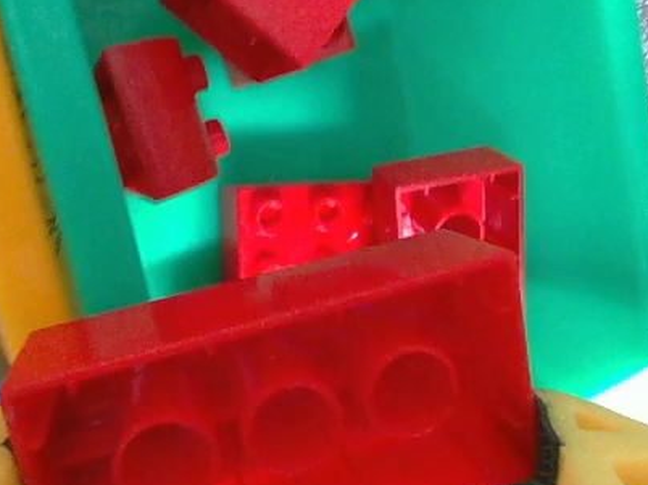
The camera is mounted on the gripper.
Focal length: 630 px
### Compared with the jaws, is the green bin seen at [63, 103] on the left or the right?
left

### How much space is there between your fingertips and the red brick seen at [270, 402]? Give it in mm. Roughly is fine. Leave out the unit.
22

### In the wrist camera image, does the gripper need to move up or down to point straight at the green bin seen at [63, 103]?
up

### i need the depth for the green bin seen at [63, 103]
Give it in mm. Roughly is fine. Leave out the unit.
96

